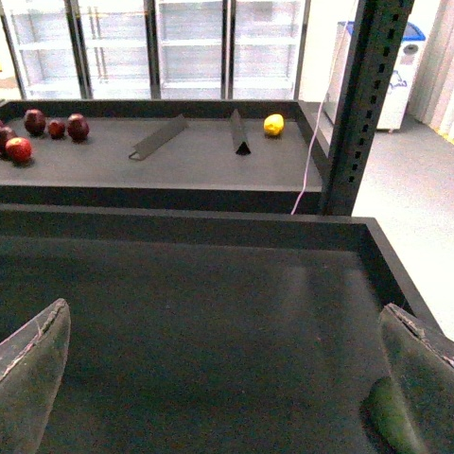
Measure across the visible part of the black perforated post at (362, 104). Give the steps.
Actual span ~ 7.4 cm
Endpoints: (339, 98), (380, 110)
Span in the image = sqrt((380 - 339)**2 + (110 - 98)**2) = 43 px
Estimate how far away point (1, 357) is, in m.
0.075
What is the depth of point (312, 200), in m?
0.840
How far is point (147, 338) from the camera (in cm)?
59.4
